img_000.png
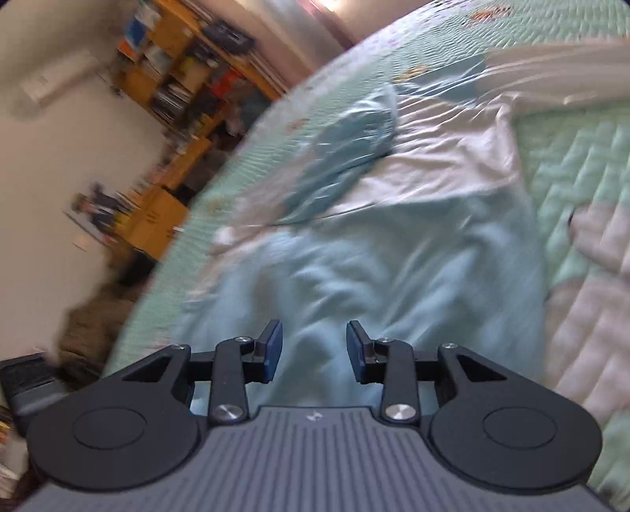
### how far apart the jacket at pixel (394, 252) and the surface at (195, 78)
Estimated: 247.4 cm.

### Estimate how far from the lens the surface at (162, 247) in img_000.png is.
It's 148.4 cm away.

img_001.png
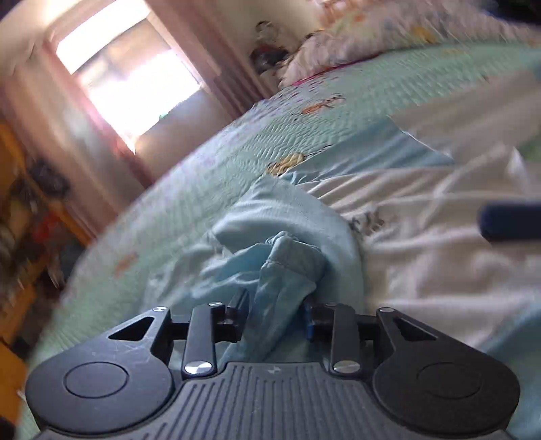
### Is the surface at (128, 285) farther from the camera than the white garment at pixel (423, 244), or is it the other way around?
The surface at (128, 285) sits farther back.

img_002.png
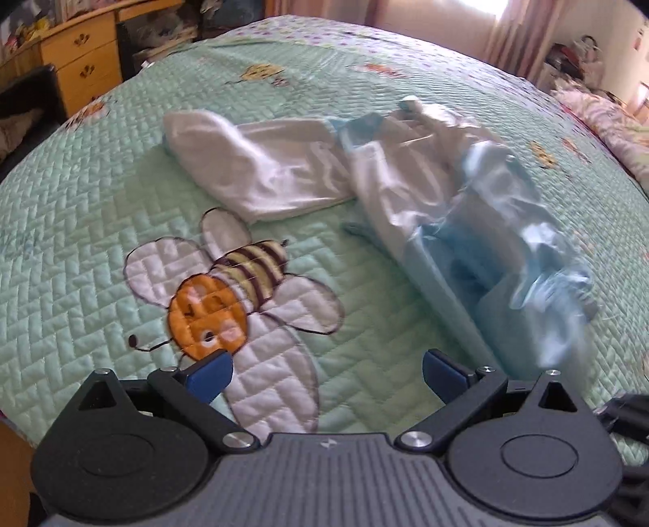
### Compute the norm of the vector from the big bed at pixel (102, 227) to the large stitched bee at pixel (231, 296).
approx 15.6 cm

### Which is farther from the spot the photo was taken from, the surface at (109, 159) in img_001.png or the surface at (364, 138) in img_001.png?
The surface at (109, 159) in img_001.png is further.

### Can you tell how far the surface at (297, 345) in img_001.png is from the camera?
Looks like 13.1 cm.

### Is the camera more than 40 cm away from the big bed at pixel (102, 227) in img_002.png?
no

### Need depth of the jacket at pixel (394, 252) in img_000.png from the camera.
22.5 cm, roughly.

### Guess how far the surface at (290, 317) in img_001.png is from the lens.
That's 13.6 cm.

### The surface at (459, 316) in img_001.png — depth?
About 9.4 cm from the camera.

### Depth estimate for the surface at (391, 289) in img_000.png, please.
I'd say 20.4 cm.

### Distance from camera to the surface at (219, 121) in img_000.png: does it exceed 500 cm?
no

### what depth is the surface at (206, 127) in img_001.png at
Its depth is about 208.2 cm.

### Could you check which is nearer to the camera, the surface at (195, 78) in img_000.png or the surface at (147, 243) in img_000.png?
Going with the surface at (147, 243) in img_000.png.

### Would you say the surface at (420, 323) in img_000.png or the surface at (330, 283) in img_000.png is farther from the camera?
The surface at (330, 283) in img_000.png is further.

